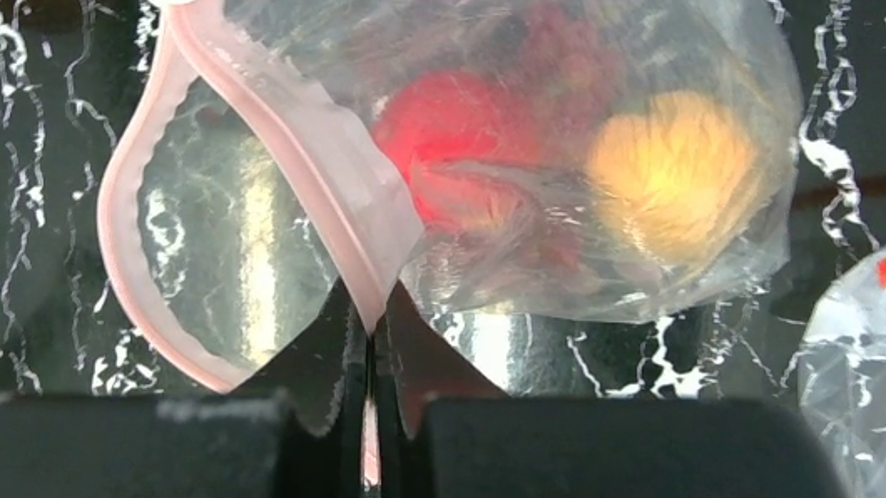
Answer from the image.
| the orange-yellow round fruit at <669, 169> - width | 9.5 centimeters. |
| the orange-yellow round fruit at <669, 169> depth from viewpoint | 34.0 centimeters. |
